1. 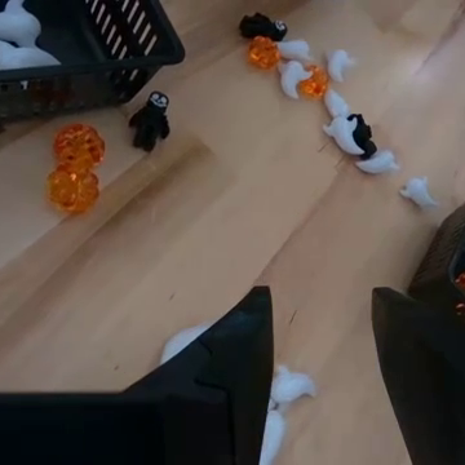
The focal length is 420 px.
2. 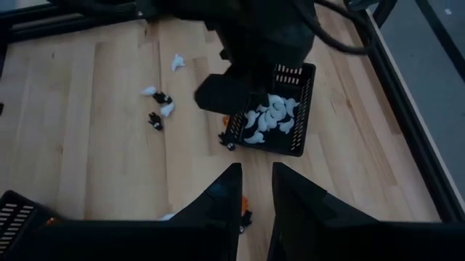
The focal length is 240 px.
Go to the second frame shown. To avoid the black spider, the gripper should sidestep right.
